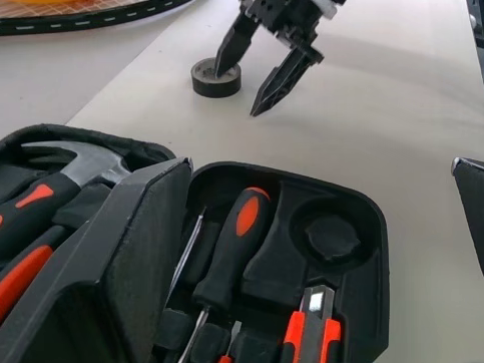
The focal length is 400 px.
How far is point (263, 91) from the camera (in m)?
0.372
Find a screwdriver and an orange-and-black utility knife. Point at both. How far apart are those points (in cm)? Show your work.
Screwdriver: at (245, 226), depth: about 25.3 cm
Orange-and-black utility knife: at (314, 335), depth: about 21.1 cm
Gap in the image plane: about 6.6 cm
Depth gap = 25.3 - 21.1 = 4.2 cm
Straight-line distance = sqrt(gap in the image plane^2 + depth gap^2) = sqrt(6.6^2 + 4.2^2) = 7.8 cm
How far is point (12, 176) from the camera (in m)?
0.273
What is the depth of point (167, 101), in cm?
38.7
